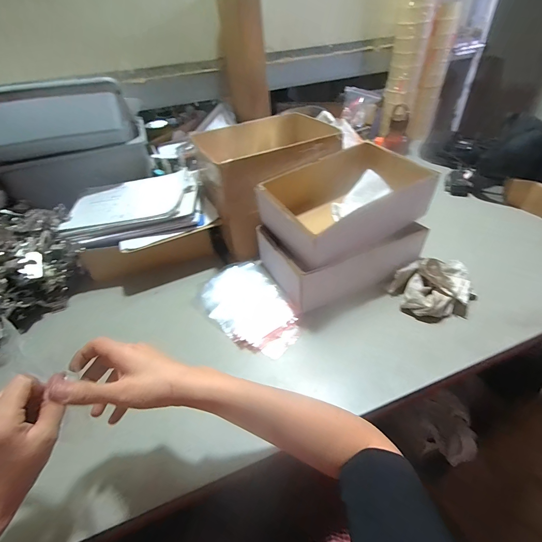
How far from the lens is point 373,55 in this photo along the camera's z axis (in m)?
1.049

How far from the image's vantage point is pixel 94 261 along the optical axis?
67.0 cm

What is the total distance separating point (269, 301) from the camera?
1.960 ft

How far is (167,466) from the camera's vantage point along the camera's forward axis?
1.318ft

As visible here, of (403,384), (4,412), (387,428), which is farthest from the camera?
(387,428)

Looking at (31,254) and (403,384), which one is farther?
(31,254)

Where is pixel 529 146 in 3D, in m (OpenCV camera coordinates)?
(0.666, -0.320, 0.757)

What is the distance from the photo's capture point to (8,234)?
1.930 feet

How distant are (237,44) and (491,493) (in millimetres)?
1416

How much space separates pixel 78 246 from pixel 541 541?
127.1cm

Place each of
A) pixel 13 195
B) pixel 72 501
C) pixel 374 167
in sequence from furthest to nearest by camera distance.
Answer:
pixel 13 195, pixel 374 167, pixel 72 501

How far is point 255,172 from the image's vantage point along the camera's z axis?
0.625m

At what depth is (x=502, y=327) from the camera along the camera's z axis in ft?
2.686

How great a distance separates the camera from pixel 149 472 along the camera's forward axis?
15.57 inches

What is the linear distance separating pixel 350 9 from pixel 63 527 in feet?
4.600

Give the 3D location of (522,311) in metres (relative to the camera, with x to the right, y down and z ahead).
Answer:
(0.679, 0.110, 0.793)

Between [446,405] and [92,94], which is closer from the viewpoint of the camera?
[92,94]

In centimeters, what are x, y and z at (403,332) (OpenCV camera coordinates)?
(24.5, 11.4, 54.6)

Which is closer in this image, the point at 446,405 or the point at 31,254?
the point at 31,254

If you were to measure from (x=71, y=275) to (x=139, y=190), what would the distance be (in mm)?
259

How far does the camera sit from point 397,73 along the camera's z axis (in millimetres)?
1040

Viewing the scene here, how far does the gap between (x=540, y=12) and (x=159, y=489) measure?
9.349 feet

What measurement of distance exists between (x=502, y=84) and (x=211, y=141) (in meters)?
2.337
